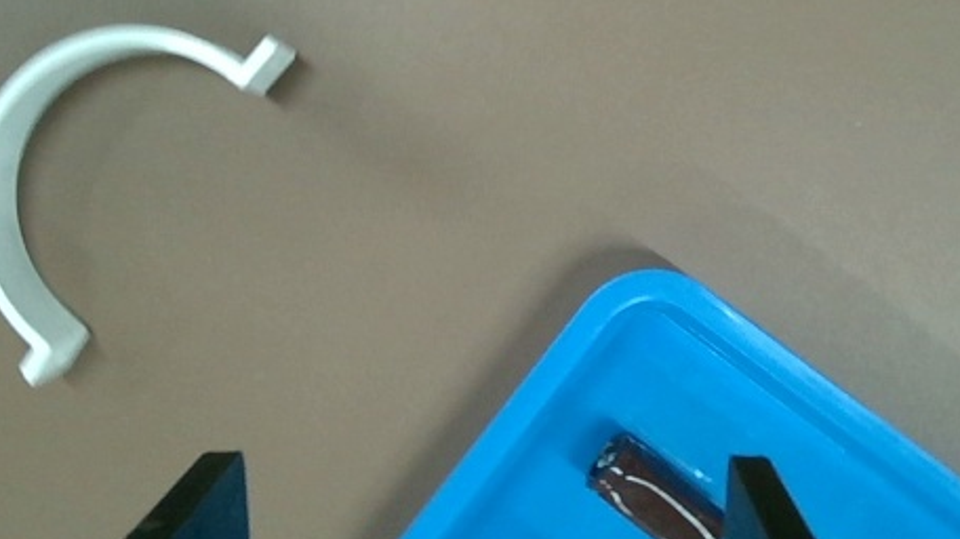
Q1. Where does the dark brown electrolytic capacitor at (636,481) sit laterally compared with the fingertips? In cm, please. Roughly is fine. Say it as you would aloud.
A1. five centimetres right

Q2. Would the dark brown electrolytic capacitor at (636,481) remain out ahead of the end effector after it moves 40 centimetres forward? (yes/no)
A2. no

